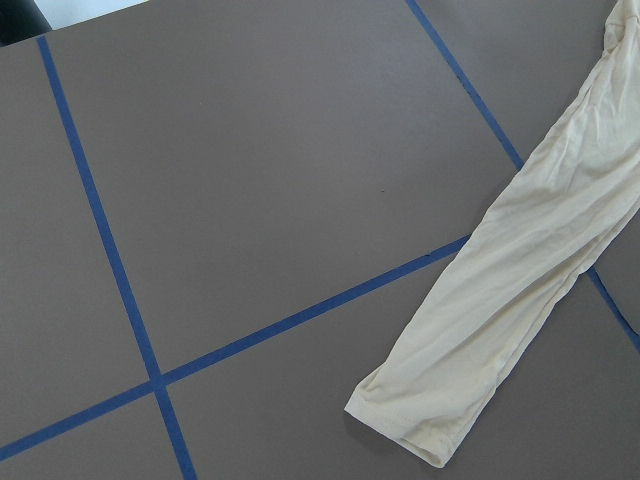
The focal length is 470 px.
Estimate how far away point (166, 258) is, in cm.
43.0
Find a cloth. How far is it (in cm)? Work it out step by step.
Pixel: (572, 199)
Endpoints: (492, 205), (586, 269)
Apparent size = √((586 - 492)² + (269 - 205)²) = 114 px
True size ≈ 10.4 cm
Distance = focal length · true size / apparent size = 470 · 10.4 / 114 = 42.9 cm
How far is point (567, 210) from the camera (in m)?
0.452
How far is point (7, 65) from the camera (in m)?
0.489
